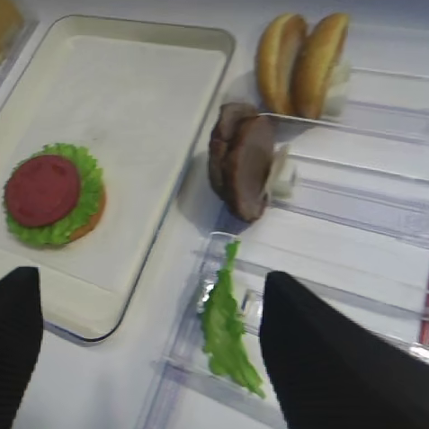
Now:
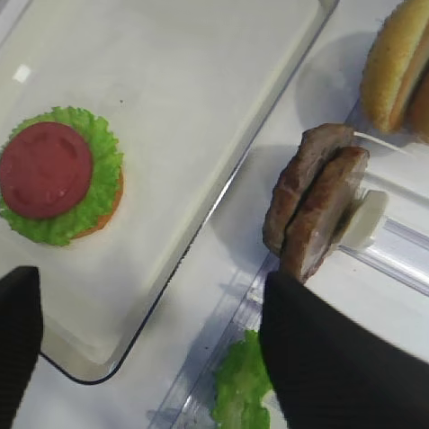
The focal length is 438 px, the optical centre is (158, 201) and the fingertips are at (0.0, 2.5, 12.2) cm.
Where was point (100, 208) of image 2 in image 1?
[89, 209]
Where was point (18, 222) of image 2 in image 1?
[24, 233]
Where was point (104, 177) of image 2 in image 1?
[90, 188]
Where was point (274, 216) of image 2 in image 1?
[212, 159]
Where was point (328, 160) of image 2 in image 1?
[241, 122]
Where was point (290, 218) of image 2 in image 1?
[223, 158]
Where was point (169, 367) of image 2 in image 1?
[163, 322]
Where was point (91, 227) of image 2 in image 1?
[84, 225]
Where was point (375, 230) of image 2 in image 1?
[285, 168]
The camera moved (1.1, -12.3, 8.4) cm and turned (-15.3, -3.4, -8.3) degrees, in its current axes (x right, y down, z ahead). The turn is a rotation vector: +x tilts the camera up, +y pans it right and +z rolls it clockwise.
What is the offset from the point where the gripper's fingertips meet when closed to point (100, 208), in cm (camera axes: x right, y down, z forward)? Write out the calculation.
Match in image 1: (89, 209)
Lens distortion: small
Without the rotation = (89, 209) rotated by (15.3, 3.4, 8.3) degrees = (122, 82)
Disparity in y = 82 - 208 = -126 px
Pixels from centre = 82 - 201 = -119 px
Depth = (focal length * move down - pixels from centre * move ahead) / disparity = (438 * (-12.3) - (-119) * 8.4) / (-126) = (-5387.4 - (-999.6)) / (-126) = -4387.8 / (-126) = 34.8 cm
Right of the camera = (x - centre x) * depth / focal length = (100 - 158) * 34.8 / 438 = -4.6 cm
Down from the camera = (y - centre y) * depth / focal length = (208 - 201) * 34.8 / 438 = 0.6 cm
Offset = (right, down, depth) - fingertips = (-4.6, 0.6, 34.8) - (0.0, 2.5, 12.2) = (-4.6, -1.9, 22.6) cm
Between the fingers? no
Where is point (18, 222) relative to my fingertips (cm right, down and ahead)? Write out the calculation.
Match in image 1: (24, 233)
Lens distortion: small
Without the rotation = (24, 233) rotated by (15.3, 3.4, 8.3) degrees = (55, 98)
Disparity in y = 98 - 222 = -124 px
Pixels from centre = 98 - 201 = -103 px
Depth = (focal length * move down - pixels from centre * move ahead) / disparity = (438 * (-12.3) - (-103) * 8.4) / (-124) = (-5387.4 - (-865.2)) / (-124) = -4522.2 / (-124) = 36.5 cm
Right of the camera = (x - centre x) * depth / focal length = (18 - 158) * 36.5 / 438 = -11.7 cm
Down from the camera = (y - centre y) * depth / focal length = (222 - 201) * 36.5 / 438 = 1.8 cm
Offset = (right, down, depth) - fingertips = (-11.7, 1.8, 36.5) - (0.0, 2.5, 12.2) = (-11.7, -0.7, 24.3) cm
Between the fingers? no
